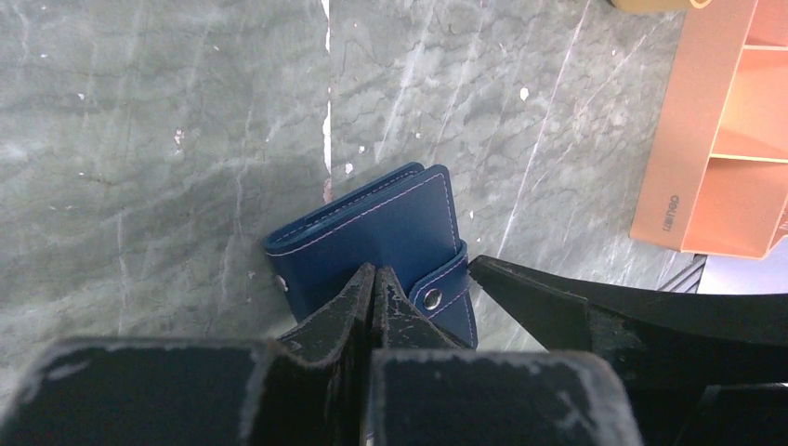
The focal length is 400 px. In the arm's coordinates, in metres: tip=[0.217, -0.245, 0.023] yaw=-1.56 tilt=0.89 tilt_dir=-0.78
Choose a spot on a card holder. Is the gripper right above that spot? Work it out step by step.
Card holder: pixel (387, 227)
Where the gripper would land: (347, 257)
Offset right in the picture ≈ 0.007 m
Offset up in the picture ≈ 0.016 m
Picture right, in the arm's axes = (cos(yaw), sin(yaw)) = (cos(-1.56), sin(-1.56)) = (0.011, -1.000)
Picture up, in the arm's axes = (-sin(yaw), cos(yaw)) = (1.000, 0.011)
Move = offset right × picture right + offset up × picture up = 0.007 × (0.011, -1.000) + 0.016 × (1.000, 0.011) = (0.016, -0.007) m
Target = tip + move = (0.217, -0.245) + (0.016, -0.007) = (0.233, -0.252) m
Length of the move = √(0.016² + (-0.007)²) = 0.017 m
Lined up (within 0.02 m)? 0.017 < 0.02, so yes
